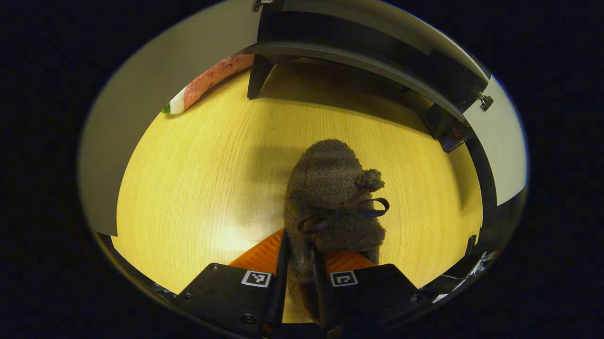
**Question:** Give the depth of the point at 302,272 relative to the camera. (Unit: cm) Number only.
**Answer:** 10.2

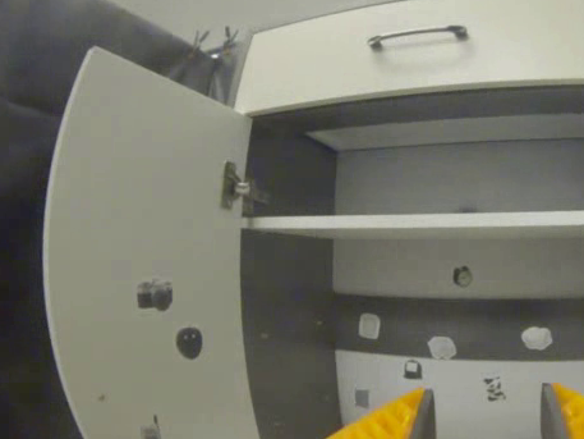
**Question:** Give the depth of the point at 555,309 relative to the camera. (Unit: cm) Number only.
**Answer:** 55.8

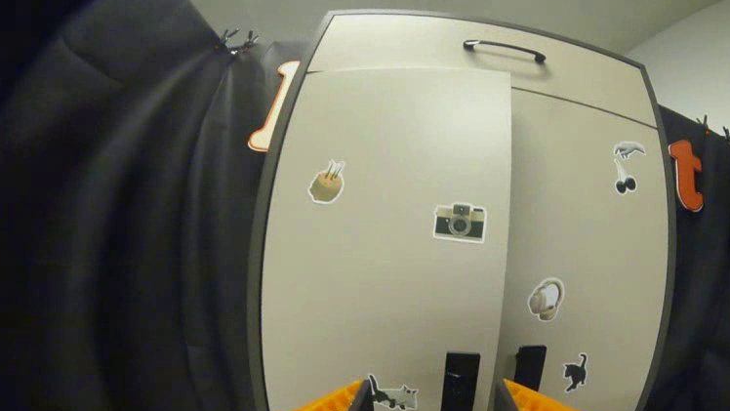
**Question:** Give the depth of the point at 204,338 relative to the camera. (Unit: cm) Number only.
**Answer:** 56.1

